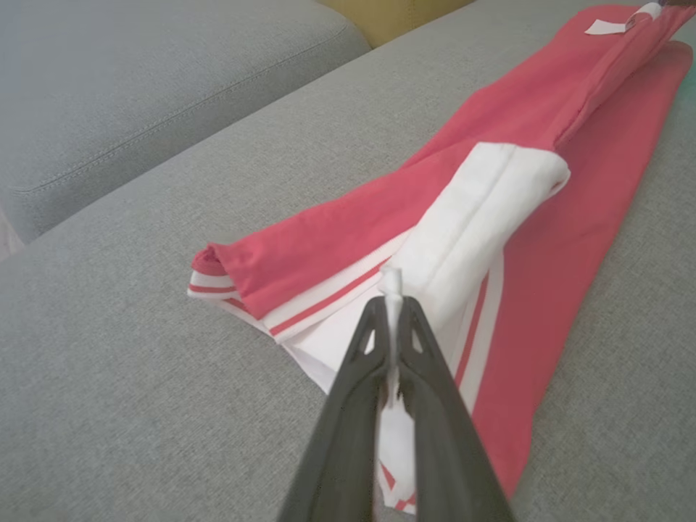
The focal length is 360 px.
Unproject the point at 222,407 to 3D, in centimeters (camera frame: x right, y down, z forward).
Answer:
(-6.1, 7.2, 17.9)

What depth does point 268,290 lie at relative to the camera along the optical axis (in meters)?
0.169

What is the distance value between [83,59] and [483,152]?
62.7cm

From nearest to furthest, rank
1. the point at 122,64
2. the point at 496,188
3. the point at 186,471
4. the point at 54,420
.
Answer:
the point at 496,188, the point at 186,471, the point at 54,420, the point at 122,64

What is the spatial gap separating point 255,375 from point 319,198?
0.126m

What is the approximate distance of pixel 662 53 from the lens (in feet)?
0.893

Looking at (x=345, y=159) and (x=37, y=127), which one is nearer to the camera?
(x=345, y=159)

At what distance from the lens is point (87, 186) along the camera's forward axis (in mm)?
443

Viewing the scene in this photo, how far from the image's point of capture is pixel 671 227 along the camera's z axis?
19.4cm

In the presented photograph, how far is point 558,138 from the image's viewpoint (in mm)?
199

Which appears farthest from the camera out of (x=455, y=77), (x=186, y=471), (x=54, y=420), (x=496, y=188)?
(x=455, y=77)

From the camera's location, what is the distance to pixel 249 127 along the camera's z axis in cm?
34.8

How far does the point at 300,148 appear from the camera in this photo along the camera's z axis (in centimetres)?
29.7

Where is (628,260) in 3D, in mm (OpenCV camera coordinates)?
(163, -1, 186)

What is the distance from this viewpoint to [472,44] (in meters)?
0.361

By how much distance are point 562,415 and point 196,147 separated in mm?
360

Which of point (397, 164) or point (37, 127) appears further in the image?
point (37, 127)

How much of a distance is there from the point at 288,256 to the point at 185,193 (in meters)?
0.165

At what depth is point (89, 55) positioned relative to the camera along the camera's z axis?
54.6cm

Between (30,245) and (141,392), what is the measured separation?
0.211m

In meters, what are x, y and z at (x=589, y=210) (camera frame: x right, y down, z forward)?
(0.144, -0.031, 0.196)

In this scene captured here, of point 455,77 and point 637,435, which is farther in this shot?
point 455,77

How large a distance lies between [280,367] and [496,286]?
0.118m
